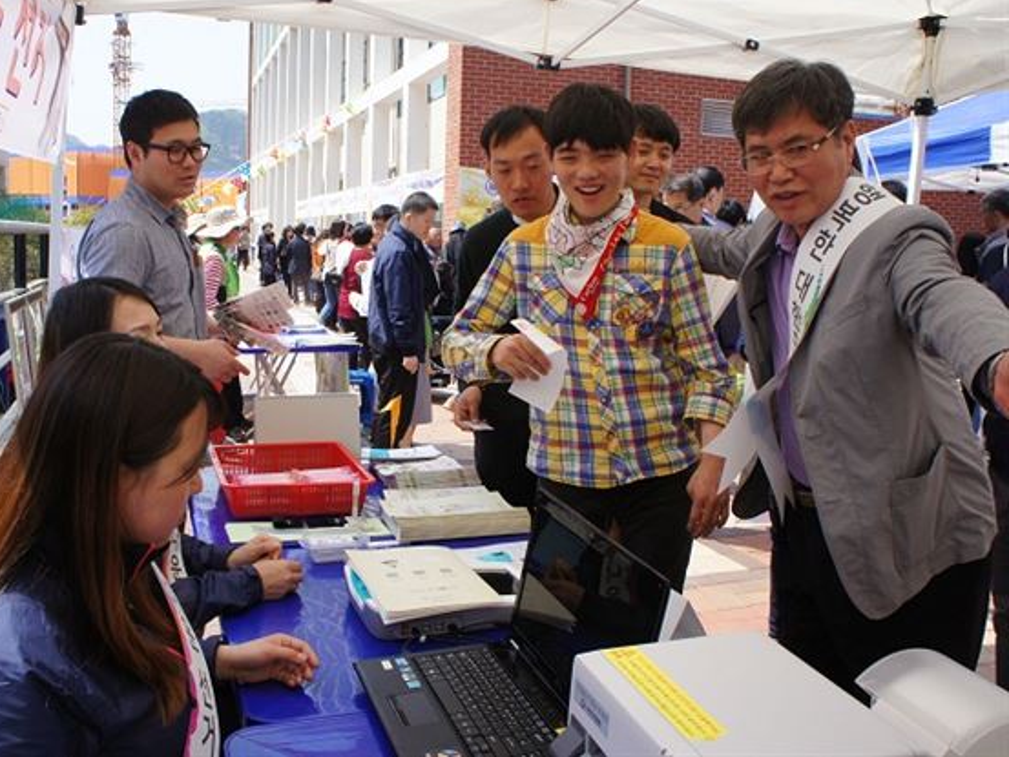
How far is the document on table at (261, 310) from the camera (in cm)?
310.9
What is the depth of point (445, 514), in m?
2.146
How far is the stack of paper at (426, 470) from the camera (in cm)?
251.4
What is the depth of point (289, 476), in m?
2.379
